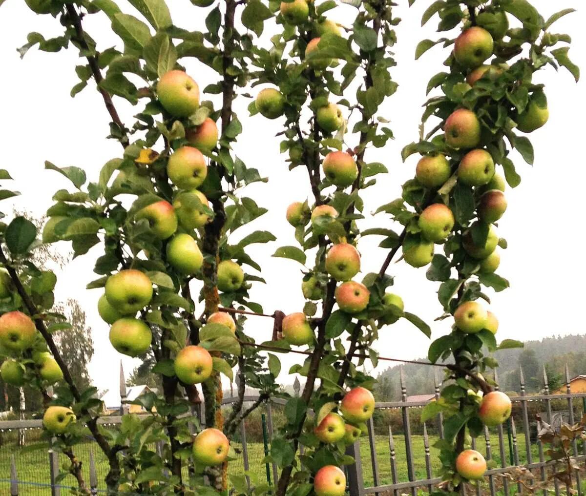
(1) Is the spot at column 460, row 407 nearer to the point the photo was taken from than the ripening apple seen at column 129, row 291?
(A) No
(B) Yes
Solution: A
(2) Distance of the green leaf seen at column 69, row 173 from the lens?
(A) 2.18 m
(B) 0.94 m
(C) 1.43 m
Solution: C
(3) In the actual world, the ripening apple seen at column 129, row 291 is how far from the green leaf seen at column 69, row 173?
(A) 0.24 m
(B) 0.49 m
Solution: A
